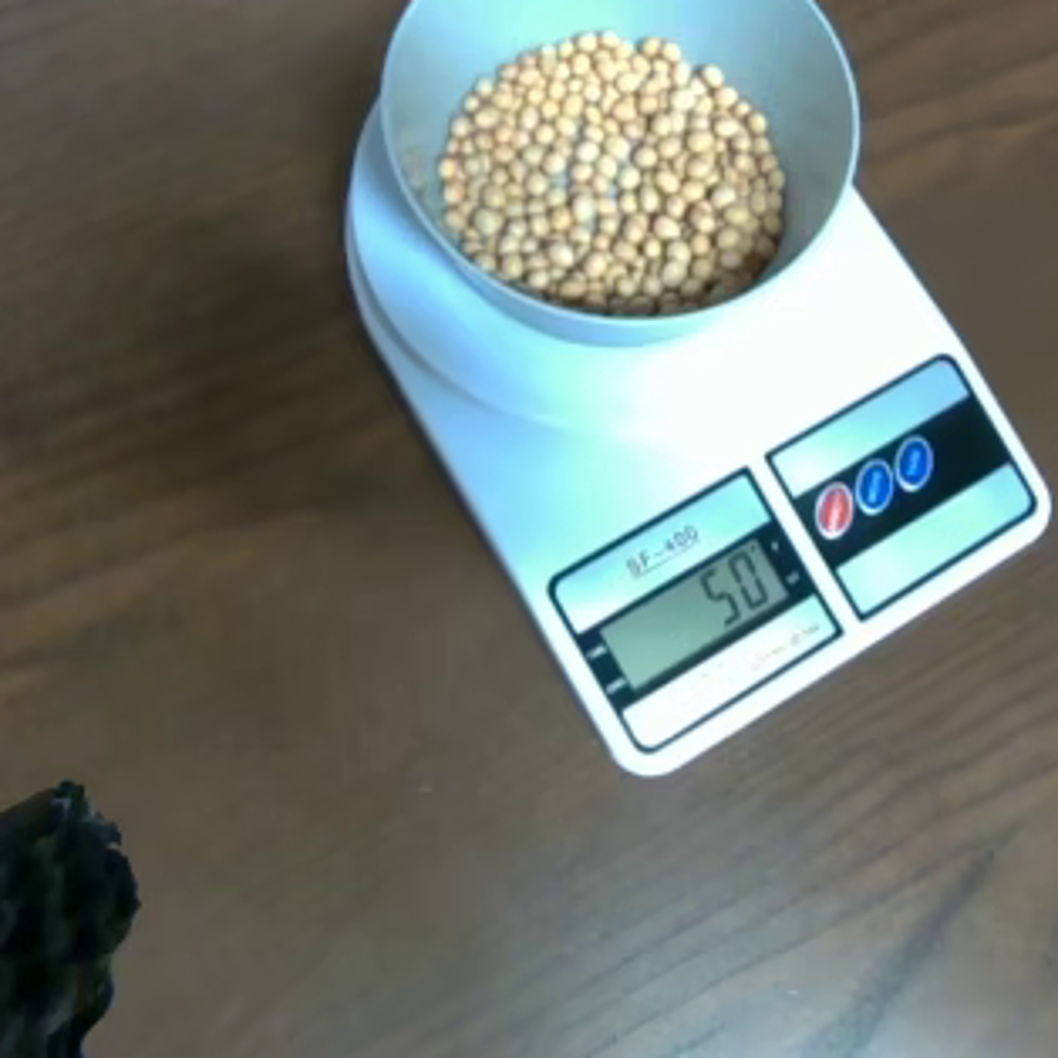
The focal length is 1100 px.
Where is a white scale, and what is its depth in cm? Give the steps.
Pixel: (746, 483)
Edges: (457, 484), (882, 229)
Span in the image = √((882 - 457)² + (484 - 229)²) = 496 px
Actual span ≈ 15.0 cm
Depth = focal length × actual span / span in the image = 1100 × 15.0 / 496 = 33.3 cm
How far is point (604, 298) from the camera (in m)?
0.287
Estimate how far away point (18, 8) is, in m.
0.353
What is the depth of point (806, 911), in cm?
30.3
